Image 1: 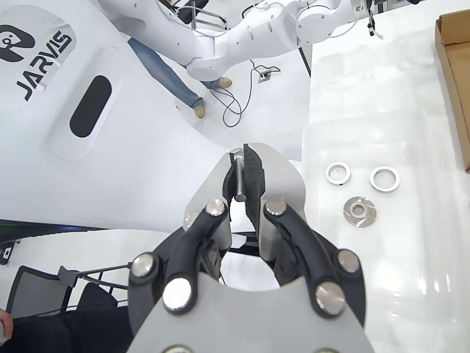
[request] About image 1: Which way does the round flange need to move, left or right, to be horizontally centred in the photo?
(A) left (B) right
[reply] (A) left
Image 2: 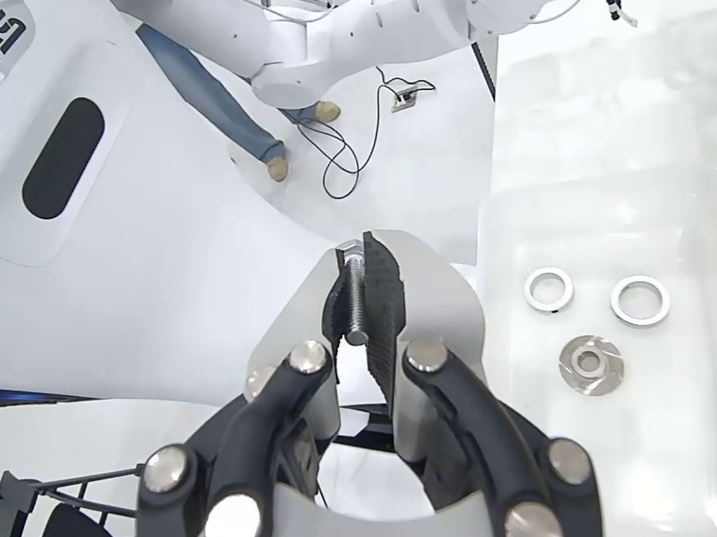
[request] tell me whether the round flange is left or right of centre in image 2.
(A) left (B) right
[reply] (B) right
